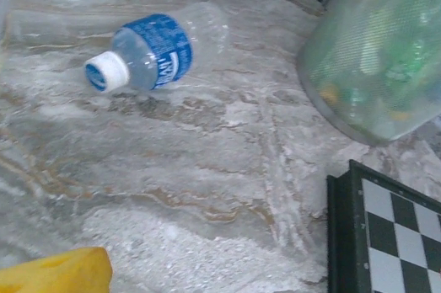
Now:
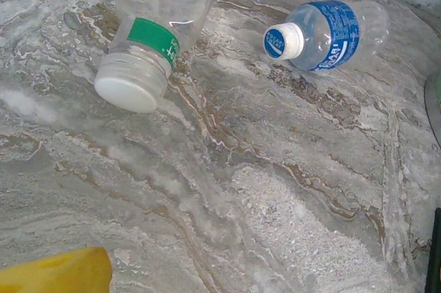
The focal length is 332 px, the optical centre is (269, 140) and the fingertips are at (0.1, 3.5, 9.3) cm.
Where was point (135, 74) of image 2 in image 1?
out of view
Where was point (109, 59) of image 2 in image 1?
out of view
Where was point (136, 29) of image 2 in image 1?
out of view
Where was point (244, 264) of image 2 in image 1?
out of view
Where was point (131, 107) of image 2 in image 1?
out of view
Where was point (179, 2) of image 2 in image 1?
out of view
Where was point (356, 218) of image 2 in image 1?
[238, 217]
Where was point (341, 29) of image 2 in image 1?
[162, 42]
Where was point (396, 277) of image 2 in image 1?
[294, 257]
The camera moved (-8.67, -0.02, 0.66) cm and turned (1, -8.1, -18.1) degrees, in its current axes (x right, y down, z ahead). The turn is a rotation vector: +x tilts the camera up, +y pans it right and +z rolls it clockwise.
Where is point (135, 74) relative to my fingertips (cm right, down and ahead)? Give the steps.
Match in image 1: out of view, so can't triangulate
Estimated depth ≈ 19.4 cm
Right of the camera = (x − centre x) × depth ÷ focal length = (135 − 269) × 19.4 ÷ 332 = -7.8 cm
Down from the camera = (y − centre y) × depth ÷ focal length = (74 − 140) × 19.4 ÷ 332 = -3.9 cm
From the fingertips = (right, down, depth) − fingertips = (-7.8, -3.9, 19.4) − (0.1, 3.5, 9.3) = (-7.9, -7.4, 10.1) cm
Between the fingers? no
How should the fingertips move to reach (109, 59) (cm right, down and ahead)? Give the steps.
Match in image 1: out of view, so can't triangulate
Estimated depth ≈ 19.5 cm
Right of the camera = (x − centre x) × depth ÷ focal length = (109 − 269) × 19.5 ÷ 332 = -9.4 cm
Down from the camera = (y − centre y) × depth ÷ focal length = (59 − 140) × 19.5 ÷ 332 = -4.8 cm
From the fingertips = (right, down, depth) − fingertips = (-9.4, -4.8, 19.5) − (0.1, 3.5, 9.3) = (-9.5, -8.3, 10.2) cm
Between the fingers? no
